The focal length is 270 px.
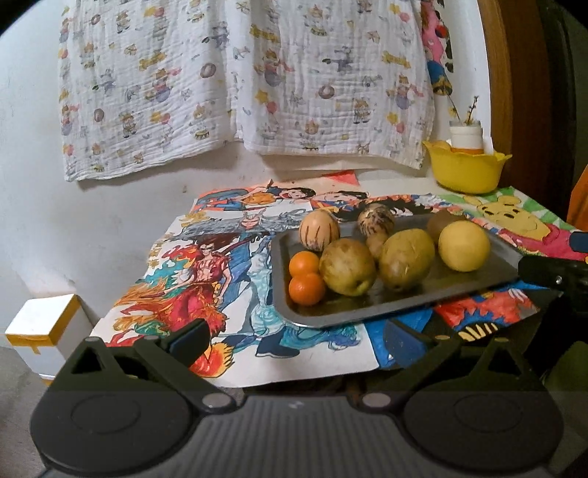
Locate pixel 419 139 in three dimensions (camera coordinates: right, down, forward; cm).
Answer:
(29.9, -28.0, 57.4)

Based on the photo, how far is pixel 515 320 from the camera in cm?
18.7

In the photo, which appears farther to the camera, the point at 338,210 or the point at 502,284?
the point at 338,210

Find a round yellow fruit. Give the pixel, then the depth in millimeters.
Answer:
(464, 245), 248 millimeters

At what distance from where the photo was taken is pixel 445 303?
0.742 feet

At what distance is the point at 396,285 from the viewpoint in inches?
9.24

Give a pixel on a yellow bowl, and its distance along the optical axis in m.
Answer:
(466,171), 0.473 m

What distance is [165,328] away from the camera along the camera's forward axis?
0.227 meters

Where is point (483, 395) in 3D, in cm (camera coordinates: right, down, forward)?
(4.7, 3.6, 5.0)

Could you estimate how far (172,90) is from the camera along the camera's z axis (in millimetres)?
491

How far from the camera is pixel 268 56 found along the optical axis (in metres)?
0.454

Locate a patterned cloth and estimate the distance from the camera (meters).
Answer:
(239, 81), 0.464 meters

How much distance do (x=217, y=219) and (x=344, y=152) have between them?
1.071ft

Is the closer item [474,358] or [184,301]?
[474,358]

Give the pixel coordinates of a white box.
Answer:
(40, 333)

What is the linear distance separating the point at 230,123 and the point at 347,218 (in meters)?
0.346

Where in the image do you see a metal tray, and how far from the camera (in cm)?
(489, 283), 22.1 cm

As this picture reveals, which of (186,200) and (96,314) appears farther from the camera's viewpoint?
(96,314)

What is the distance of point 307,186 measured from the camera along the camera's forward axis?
0.613 m

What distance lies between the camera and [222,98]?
1.674 ft

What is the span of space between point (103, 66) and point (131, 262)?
56.2cm

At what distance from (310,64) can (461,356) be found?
60.8cm
